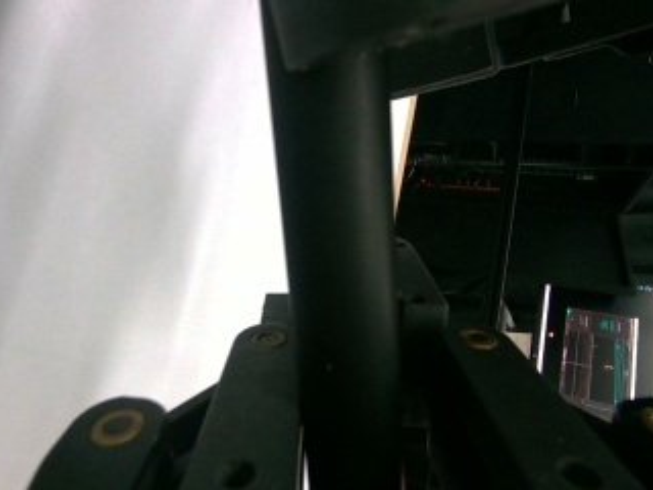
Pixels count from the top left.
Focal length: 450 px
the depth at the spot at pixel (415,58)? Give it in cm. 9.0
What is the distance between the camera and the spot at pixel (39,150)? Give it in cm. 12.8
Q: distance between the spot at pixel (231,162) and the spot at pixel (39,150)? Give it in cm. 9.6
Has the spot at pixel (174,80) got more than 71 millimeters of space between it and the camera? yes
